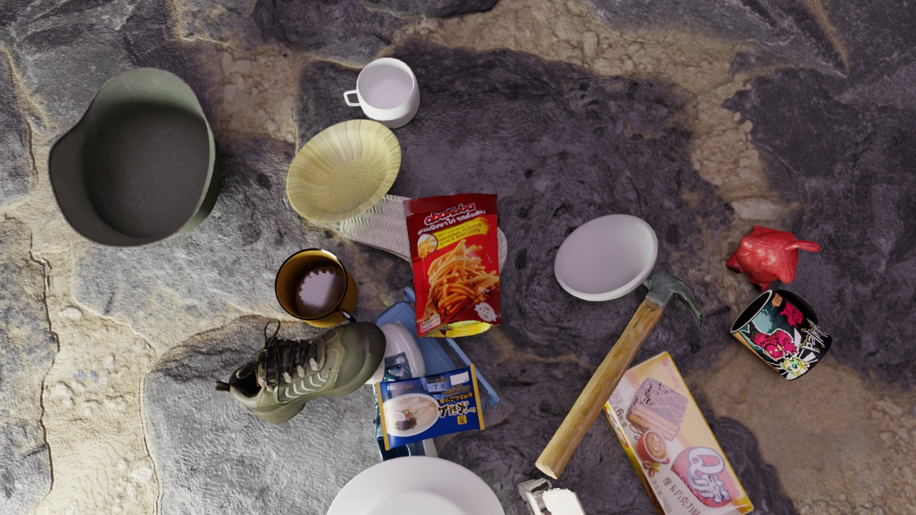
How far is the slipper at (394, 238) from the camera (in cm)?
97.6
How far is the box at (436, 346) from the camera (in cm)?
92.6
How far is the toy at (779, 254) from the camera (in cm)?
91.8
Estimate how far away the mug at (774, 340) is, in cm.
91.8
